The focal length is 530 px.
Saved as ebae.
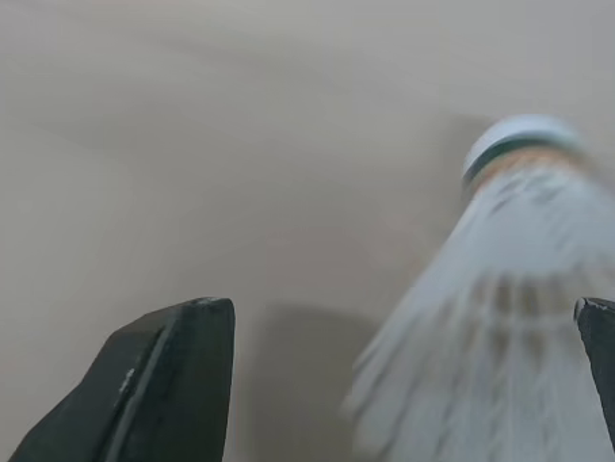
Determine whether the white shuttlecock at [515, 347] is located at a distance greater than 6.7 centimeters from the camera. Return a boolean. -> true
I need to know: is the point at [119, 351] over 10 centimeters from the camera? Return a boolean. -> false
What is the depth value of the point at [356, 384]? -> 9.8 centimeters
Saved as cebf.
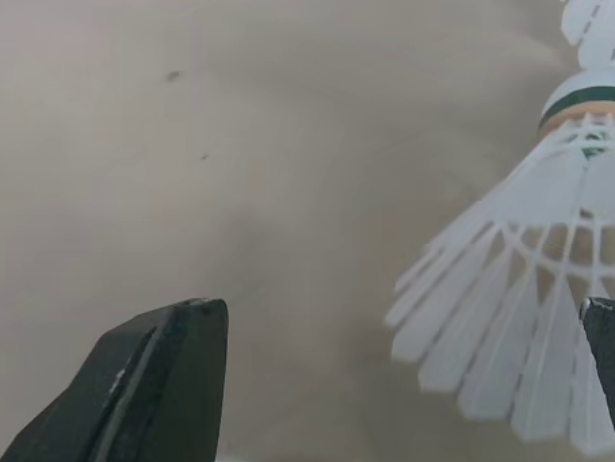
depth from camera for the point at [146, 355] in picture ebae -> 6.9 centimeters
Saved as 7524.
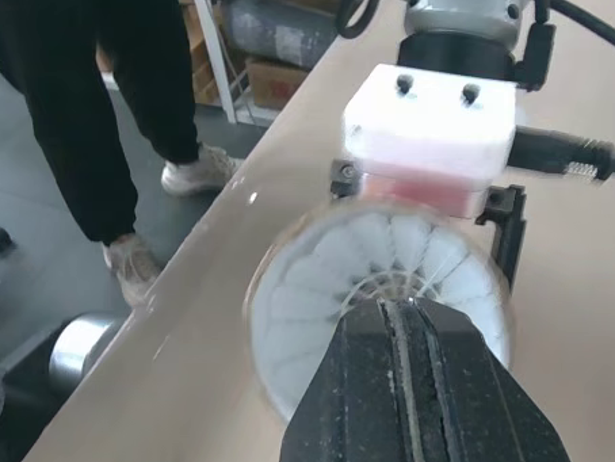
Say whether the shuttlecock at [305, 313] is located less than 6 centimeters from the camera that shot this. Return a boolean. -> false
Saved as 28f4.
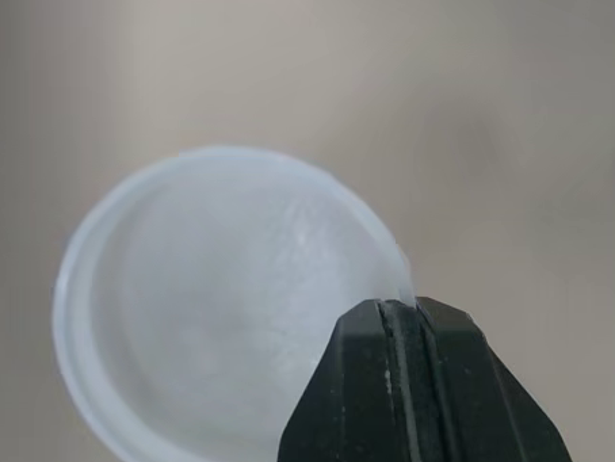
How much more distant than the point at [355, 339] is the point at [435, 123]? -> 5.4 centimeters
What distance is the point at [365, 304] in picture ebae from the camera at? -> 10.6 centimeters
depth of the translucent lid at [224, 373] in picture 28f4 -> 11.2 centimeters
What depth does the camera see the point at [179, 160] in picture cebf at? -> 14.3 centimeters
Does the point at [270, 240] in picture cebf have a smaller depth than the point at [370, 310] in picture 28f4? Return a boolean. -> false
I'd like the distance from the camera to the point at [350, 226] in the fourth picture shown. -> 11.0 centimeters
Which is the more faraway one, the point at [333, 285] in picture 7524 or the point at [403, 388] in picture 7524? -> the point at [333, 285] in picture 7524
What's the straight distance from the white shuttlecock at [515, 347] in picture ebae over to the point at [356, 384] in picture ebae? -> 3.5 centimeters
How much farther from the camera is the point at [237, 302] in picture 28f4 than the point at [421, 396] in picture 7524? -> 5.3 centimeters
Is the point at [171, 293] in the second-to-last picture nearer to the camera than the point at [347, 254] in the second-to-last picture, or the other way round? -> the point at [347, 254] in the second-to-last picture
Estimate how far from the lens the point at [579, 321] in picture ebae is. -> 9.6 centimeters
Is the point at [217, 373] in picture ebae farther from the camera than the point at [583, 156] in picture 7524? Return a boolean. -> false
